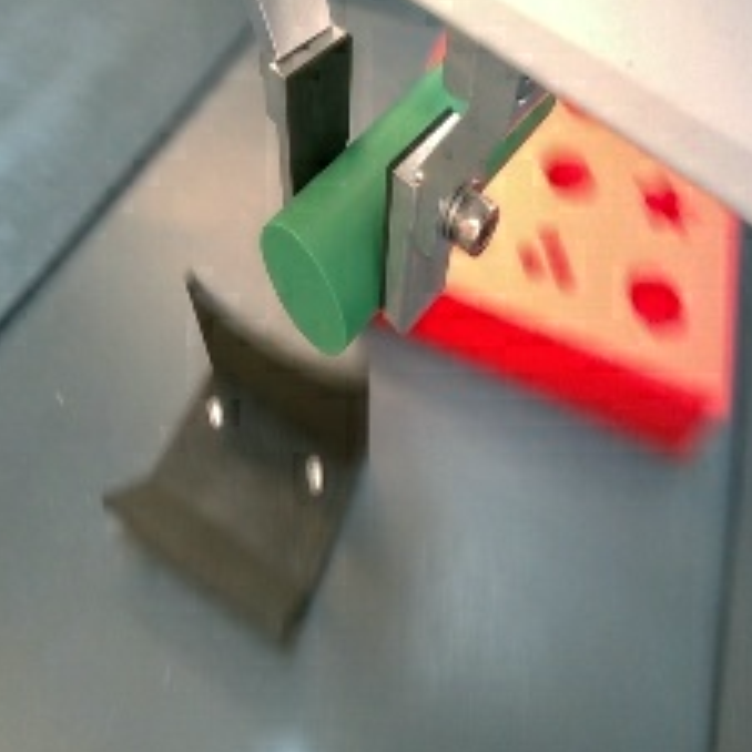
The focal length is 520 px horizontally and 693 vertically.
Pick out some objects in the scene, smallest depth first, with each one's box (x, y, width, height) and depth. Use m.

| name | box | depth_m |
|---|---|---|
| dark metal bracket | [106, 276, 263, 363] | 0.321 |
| red block with holes | [413, 103, 326, 350] | 0.329 |

